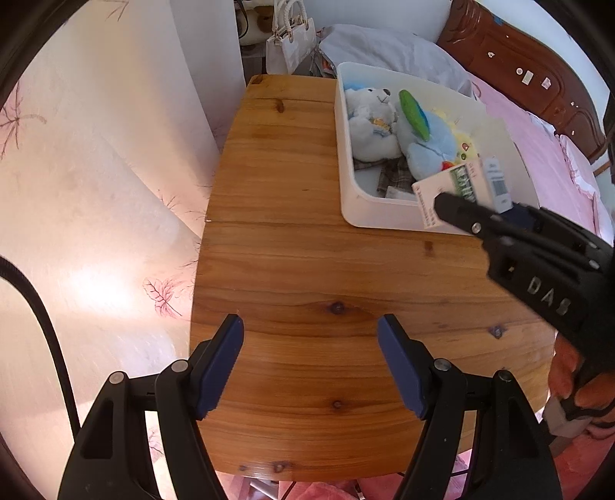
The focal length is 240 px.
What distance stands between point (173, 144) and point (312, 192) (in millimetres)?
195

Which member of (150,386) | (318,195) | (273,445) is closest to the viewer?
(150,386)

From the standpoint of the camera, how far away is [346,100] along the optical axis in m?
0.261

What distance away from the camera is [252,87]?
1.162ft

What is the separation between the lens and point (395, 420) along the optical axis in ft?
0.731

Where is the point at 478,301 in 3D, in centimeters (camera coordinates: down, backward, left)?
(6.5, -27.6, -25.0)

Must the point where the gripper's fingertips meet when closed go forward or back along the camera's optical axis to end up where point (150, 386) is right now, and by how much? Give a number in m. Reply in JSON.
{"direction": "back", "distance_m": 0.067}

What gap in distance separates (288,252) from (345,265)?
6.6cm

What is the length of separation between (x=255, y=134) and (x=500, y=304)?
1.529 ft

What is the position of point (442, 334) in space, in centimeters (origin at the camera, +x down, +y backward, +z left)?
(10.0, -25.7, -17.4)

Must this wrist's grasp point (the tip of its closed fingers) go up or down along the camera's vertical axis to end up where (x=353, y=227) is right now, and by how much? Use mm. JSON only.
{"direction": "up", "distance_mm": 71}

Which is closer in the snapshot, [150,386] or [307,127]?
[150,386]

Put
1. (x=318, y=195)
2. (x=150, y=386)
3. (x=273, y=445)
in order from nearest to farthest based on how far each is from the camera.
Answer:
1. (x=150, y=386)
2. (x=273, y=445)
3. (x=318, y=195)

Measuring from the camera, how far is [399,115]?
232 millimetres

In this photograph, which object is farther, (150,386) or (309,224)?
(309,224)

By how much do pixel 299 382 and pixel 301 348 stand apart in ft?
0.125

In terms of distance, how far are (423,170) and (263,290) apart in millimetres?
214

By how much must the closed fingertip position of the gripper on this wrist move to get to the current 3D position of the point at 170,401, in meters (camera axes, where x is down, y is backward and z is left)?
(0.010, 0.076, 0.043)

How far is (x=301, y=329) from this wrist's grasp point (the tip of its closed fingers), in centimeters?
11.8

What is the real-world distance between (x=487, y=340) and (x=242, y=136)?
1.561 ft

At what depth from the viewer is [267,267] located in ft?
0.829

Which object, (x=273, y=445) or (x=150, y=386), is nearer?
(x=150, y=386)

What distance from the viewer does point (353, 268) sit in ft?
0.875

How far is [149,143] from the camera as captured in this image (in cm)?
21.0

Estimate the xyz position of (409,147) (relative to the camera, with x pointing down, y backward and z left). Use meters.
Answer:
(-0.121, -0.223, -0.112)

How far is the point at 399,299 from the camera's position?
0.871ft

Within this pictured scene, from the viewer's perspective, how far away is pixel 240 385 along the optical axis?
0.220 metres
